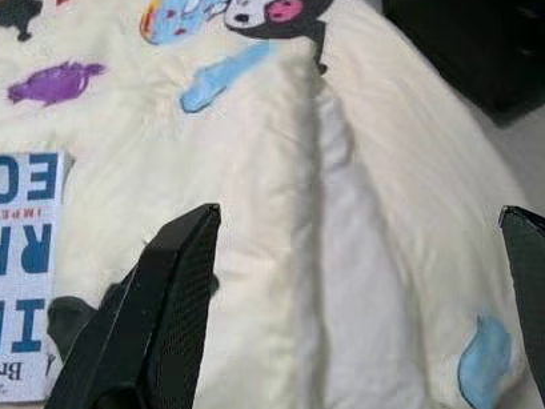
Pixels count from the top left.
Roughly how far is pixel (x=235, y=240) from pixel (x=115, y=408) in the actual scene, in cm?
28.5 cm
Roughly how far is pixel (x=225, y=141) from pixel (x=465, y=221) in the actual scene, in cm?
21.6 cm
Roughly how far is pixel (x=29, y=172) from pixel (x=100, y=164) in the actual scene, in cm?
6.5 cm
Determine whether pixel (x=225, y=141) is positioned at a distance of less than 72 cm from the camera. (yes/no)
yes
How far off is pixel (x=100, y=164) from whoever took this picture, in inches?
18.0 in
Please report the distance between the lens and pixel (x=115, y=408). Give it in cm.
7.0 cm
